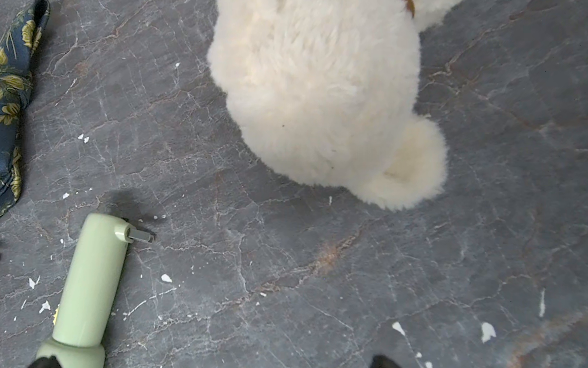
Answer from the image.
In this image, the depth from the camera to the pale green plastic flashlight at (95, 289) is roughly 197 millimetres.
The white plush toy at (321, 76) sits 159 millimetres from the camera.
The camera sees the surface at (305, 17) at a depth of 160 millimetres.
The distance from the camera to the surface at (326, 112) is 163 millimetres.
